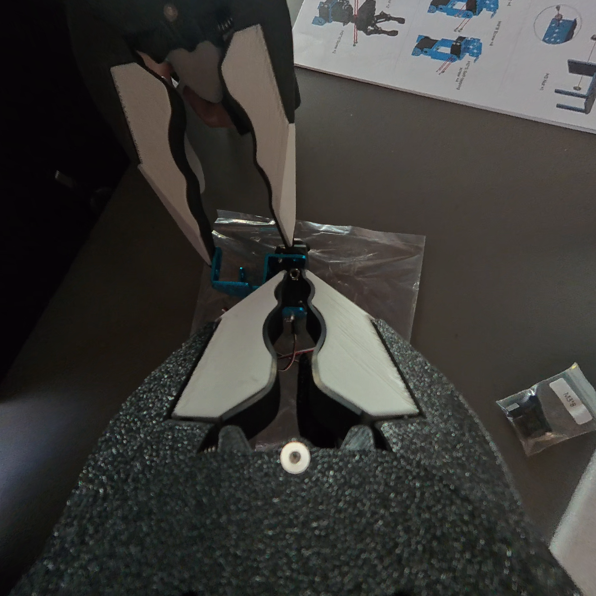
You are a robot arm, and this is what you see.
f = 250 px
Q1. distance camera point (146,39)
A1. The camera is 4.7 inches from point (146,39).

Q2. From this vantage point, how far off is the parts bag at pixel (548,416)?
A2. Roughly 6.8 inches.

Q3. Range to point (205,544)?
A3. Close to 1.6 inches.

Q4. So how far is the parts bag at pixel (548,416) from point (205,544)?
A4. Around 9.2 inches.

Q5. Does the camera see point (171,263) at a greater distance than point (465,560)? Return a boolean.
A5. true

